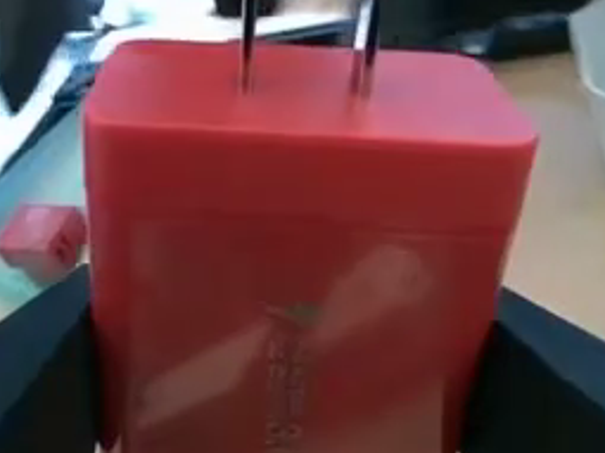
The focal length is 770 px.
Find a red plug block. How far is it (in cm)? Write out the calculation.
Position in the image: (297, 302)
Edges: (89, 264), (498, 293)
Span in pixels = √((498 - 89)² + (293 - 264)²) = 410 px
Physical span ≈ 4.3 cm
Distance from the camera = focal length · physical span / span in pixels = 770 · 4.3 / 410 = 8.1 cm
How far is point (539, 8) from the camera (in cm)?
19.6
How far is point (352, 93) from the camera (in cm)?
8.2
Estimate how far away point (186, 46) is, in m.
0.09
